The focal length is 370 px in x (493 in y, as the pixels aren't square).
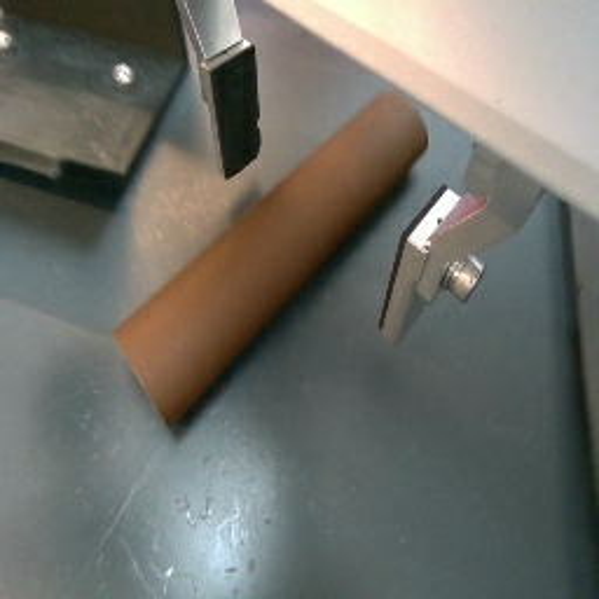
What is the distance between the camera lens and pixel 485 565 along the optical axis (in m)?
0.12

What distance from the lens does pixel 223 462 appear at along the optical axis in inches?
5.08

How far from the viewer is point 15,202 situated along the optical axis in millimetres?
171

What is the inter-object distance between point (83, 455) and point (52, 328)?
0.04 meters

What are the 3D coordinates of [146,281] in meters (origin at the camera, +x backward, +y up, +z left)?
(-0.156, 0.006, 0.063)

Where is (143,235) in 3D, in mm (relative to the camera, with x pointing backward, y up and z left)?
(-166, 22, 68)

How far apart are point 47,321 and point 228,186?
0.09m

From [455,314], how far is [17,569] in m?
0.17

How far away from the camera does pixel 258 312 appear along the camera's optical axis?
0.13 m

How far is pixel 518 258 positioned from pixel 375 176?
0.07m

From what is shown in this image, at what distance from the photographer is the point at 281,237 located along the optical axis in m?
0.14

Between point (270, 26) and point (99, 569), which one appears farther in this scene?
point (270, 26)

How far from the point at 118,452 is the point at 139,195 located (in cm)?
9.2

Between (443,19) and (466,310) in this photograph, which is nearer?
(443,19)

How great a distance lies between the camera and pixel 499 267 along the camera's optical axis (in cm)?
16.5

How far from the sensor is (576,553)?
12.1 cm

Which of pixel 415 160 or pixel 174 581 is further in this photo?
pixel 415 160

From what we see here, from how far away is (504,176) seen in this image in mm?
82

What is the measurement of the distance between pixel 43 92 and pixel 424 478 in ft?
0.75

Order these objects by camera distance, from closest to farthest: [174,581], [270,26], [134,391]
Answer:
1. [174,581]
2. [134,391]
3. [270,26]

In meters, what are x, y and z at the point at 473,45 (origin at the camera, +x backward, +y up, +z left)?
(-0.063, 0.033, -0.031)

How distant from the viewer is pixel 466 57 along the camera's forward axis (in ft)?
0.21

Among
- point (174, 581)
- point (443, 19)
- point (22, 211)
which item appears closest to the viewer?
point (443, 19)
